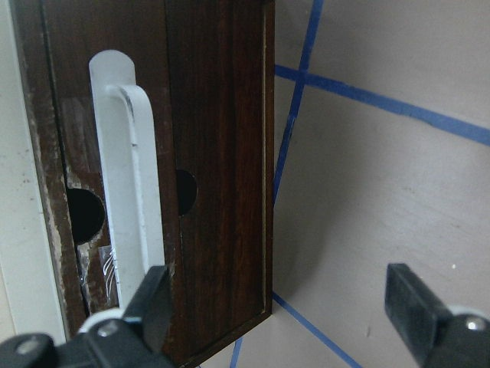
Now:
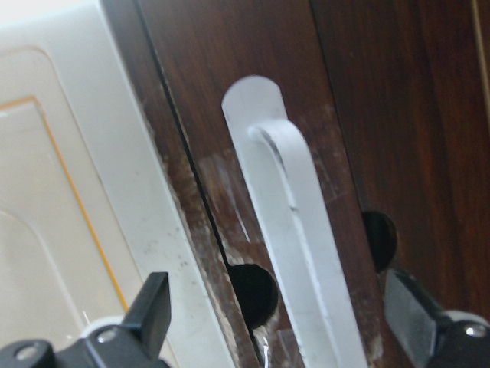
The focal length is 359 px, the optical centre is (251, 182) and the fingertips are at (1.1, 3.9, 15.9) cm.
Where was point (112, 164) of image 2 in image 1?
out of view
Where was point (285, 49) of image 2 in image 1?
[143, 40]
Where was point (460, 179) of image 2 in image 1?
[241, 162]
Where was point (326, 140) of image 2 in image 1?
[160, 112]
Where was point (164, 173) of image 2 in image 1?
[27, 102]
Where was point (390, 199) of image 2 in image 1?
[196, 164]
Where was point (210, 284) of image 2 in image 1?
[49, 200]
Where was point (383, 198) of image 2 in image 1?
[191, 162]
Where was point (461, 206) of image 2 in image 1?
[239, 180]
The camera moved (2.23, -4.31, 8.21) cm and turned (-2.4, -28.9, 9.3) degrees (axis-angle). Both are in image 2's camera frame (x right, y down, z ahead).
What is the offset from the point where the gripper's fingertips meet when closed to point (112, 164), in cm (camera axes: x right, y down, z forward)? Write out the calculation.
Same point in image 1: out of view, so can't triangulate
Depth ≈ 17.8 cm
Right of the camera = (x − centre x) × depth ÷ focal length = (112 − 251) × 17.8 ÷ 359 = -6.9 cm
Down from the camera = (y − centre y) × depth ÷ focal length = (164 − 182) × 17.8 ÷ 359 = -0.9 cm
From the fingertips = (right, down, depth) − fingertips = (-6.9, -0.9, 17.8) − (1.1, 3.9, 15.9) = (-8.0, -4.8, 1.9) cm
Would the fingertips close on that exact spot? no
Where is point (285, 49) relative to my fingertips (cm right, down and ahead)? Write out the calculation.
Same point in image 1: (143, 40)
Lens distortion: small
Without the rotation = (143, 40) rotated by (2.4, 28.9, -9.3) degrees = (305, 32)
Disparity in x = 305 − 285 = 20 px
Pixels from centre = 305 − 251 = 54 px
Depth = (focal length × move right − pixels from centre × move ahead) ÷ disparity = (359 × 2.23 − 54 × 8.21) ÷ 20 = (800.57 − 443.34) ÷ 20 = 357.23 ÷ 20 = 17.9 cm
Right of the camera = (x − centre x) × depth ÷ focal length = (285 − 251) × 17.9 ÷ 359 = 1.7 cm
Down from the camera = (y − centre y) × depth ÷ focal length = (49 − 182) × 17.9 ÷ 359 = -6.6 cm
From the fingertips = (right, down, depth) − fingertips = (1.7, -6.6, 17.9) − (1.1, 3.9, 15.9) = (0.6, -10.5, 2.0) cm
Would the fingertips close on that exact spot? no
